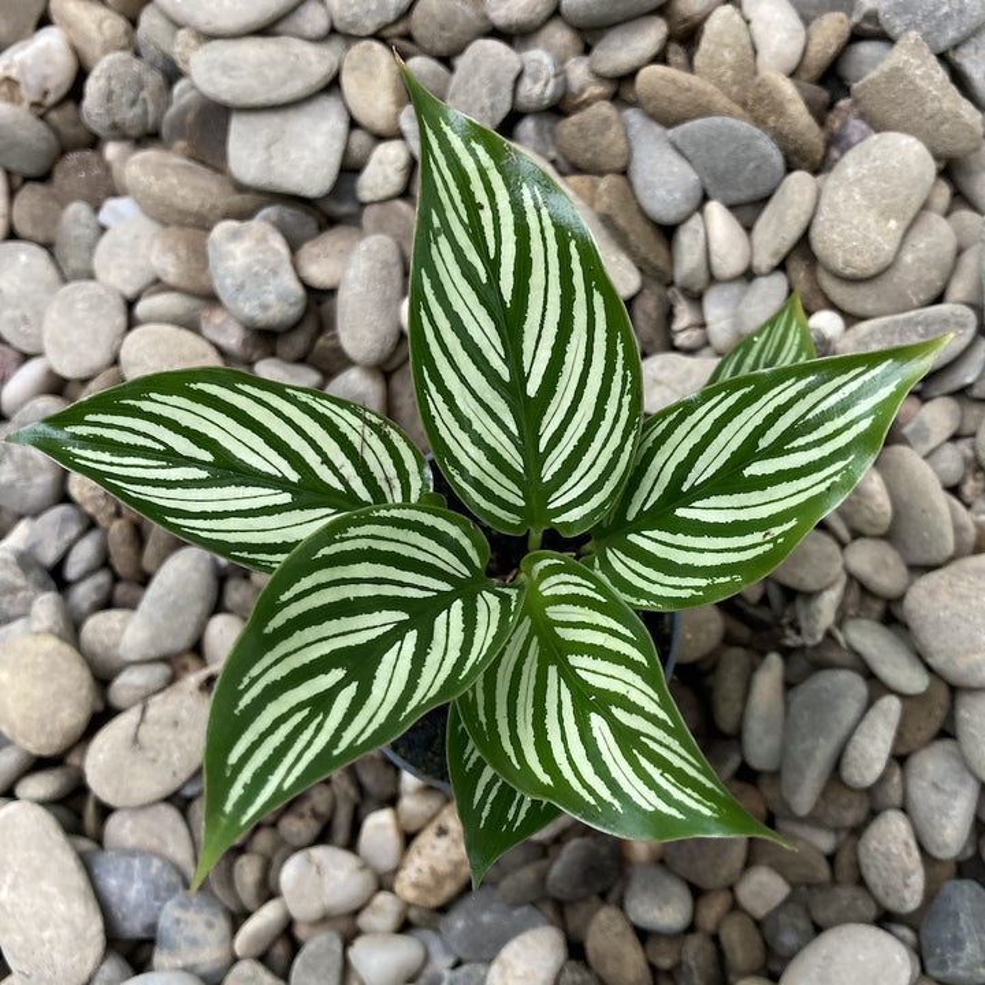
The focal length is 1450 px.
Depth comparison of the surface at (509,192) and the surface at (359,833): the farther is the surface at (359,833).
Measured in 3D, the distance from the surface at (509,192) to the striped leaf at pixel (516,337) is 37 millimeters.
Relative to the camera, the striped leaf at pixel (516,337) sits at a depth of 375 millimeters.
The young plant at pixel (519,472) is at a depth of 401 millimeters.
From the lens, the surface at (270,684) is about 338 millimeters away.
